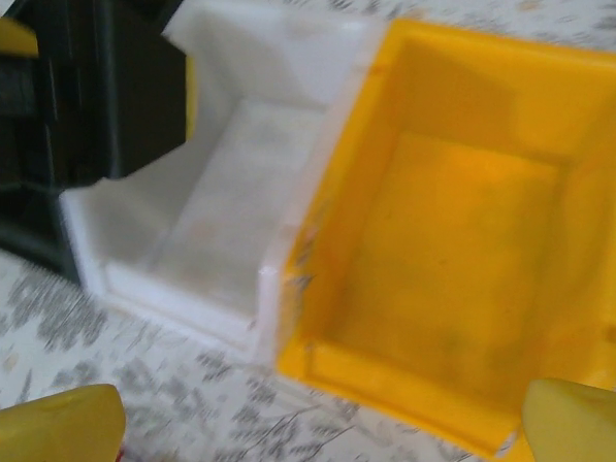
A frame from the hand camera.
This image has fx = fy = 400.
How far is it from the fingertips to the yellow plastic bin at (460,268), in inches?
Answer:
about 6.1 in
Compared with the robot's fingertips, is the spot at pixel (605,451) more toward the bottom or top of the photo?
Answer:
bottom
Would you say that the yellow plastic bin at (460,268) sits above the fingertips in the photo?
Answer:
yes
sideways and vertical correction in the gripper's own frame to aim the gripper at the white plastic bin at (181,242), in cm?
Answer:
left: 8.8 cm; down: 3.6 cm
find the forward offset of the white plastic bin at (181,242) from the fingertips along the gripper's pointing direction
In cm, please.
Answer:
about 16.9 cm
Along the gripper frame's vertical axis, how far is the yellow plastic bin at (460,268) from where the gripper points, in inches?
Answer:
down: 1.4 in
